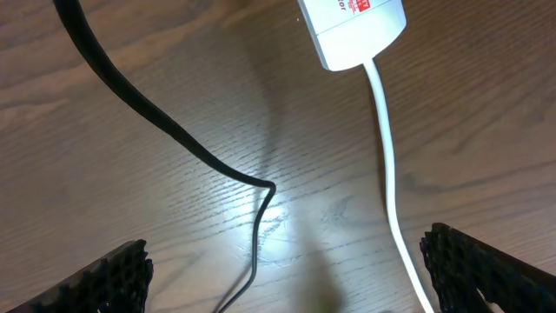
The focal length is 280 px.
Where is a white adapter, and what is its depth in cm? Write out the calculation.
Position in the image: (356, 26)
Edges: (311, 35), (398, 35)
Apparent span = 398 - 311 = 87 px
Actual span ≈ 6.0 cm
Distance = focal length * actual span / apparent span = 280 * 6.0 / 87 = 19.3 cm
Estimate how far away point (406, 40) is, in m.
0.22
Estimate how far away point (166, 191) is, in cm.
25.9
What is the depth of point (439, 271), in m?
0.08
